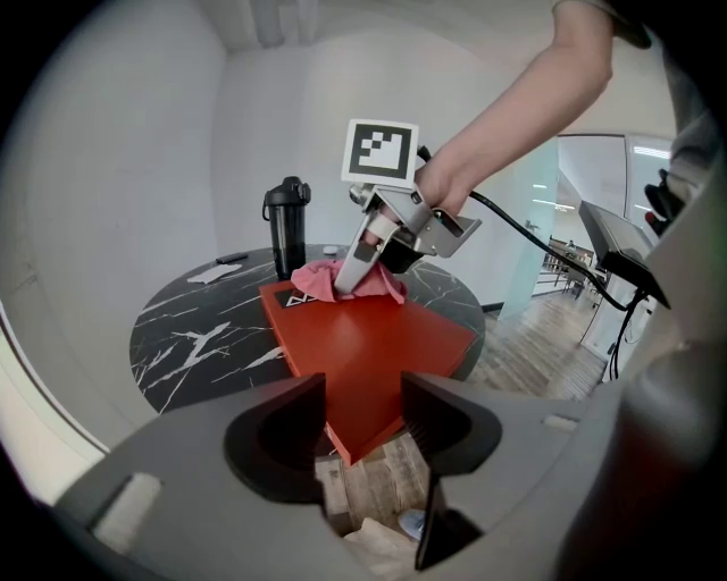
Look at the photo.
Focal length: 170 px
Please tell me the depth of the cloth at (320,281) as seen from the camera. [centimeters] 19.7
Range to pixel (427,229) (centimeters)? 16.5
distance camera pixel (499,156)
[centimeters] 11.8
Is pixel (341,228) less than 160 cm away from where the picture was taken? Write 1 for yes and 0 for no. 1
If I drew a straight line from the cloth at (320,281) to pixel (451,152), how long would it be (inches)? 7.8
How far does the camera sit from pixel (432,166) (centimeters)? 14.0
